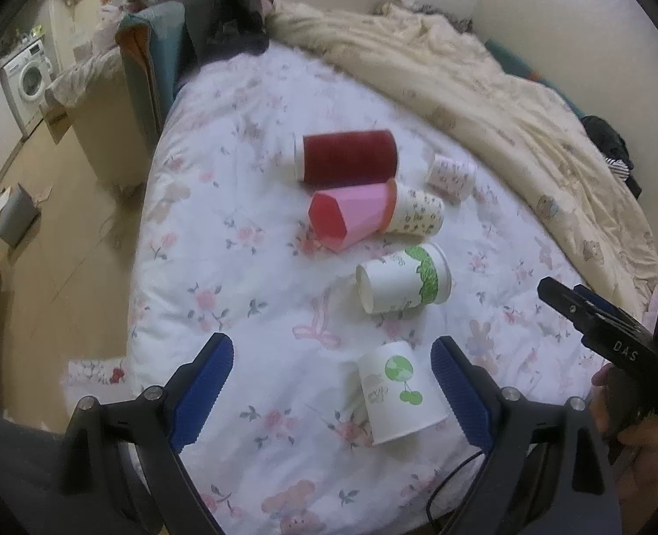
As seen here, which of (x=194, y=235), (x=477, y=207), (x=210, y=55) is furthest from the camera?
(x=210, y=55)

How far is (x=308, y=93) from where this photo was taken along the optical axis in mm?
467

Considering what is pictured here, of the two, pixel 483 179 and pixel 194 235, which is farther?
pixel 483 179

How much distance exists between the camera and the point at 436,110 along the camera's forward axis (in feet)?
1.537

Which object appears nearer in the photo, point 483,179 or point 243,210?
point 243,210

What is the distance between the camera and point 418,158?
1.448 feet

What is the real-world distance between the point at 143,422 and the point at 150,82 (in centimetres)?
49.8

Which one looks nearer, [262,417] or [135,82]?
[262,417]

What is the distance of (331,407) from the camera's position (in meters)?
0.223

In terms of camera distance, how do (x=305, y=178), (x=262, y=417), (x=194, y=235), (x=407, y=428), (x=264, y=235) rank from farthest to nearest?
(x=305, y=178) → (x=264, y=235) → (x=194, y=235) → (x=262, y=417) → (x=407, y=428)

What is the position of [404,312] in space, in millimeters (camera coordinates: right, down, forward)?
(86, 51, 293)

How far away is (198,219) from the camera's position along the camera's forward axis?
276mm

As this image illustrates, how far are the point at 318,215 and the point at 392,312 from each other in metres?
0.134

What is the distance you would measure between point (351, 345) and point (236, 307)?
0.392ft

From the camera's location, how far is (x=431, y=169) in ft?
1.245

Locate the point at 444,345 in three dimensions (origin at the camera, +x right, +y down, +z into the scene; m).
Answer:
(0.049, 0.033, 0.103)

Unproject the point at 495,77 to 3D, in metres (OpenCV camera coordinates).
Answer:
(0.607, -0.693, 0.652)

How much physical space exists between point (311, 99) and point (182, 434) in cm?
54.8

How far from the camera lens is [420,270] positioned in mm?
245

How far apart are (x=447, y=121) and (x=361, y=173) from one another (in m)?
0.320

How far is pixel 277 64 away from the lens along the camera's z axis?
1.685 ft

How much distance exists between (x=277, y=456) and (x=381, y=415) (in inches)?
3.86

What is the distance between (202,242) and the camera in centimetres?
26.8
